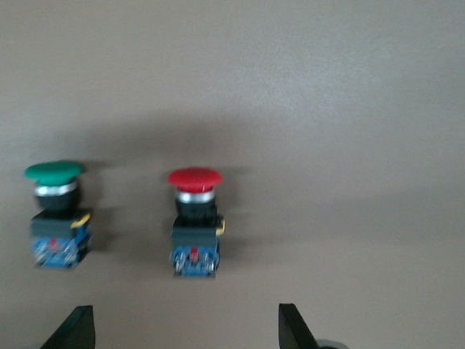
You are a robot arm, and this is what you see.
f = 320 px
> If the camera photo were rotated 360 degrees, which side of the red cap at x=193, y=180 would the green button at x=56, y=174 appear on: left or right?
left
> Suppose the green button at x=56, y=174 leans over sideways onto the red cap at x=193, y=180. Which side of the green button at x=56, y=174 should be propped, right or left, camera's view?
right
